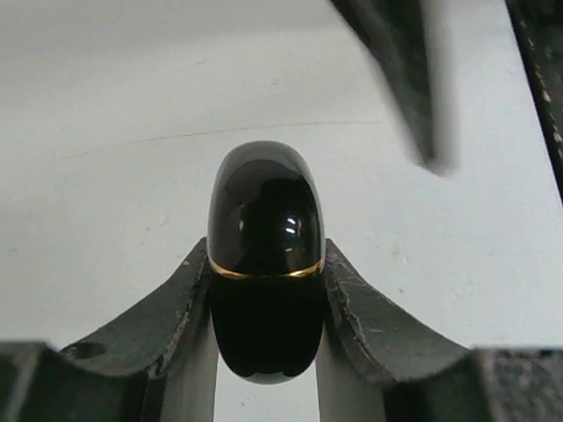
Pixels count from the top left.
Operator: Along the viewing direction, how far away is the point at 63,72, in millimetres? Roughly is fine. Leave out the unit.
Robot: 416
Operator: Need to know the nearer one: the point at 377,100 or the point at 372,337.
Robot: point at 372,337
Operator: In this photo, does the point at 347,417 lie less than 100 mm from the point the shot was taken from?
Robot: Yes
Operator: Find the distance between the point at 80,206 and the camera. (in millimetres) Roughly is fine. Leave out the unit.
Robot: 354
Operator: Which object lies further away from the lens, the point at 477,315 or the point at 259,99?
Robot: point at 259,99
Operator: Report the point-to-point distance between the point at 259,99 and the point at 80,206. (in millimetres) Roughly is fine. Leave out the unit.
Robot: 144
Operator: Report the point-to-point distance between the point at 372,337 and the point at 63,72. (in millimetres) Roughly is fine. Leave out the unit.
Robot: 405
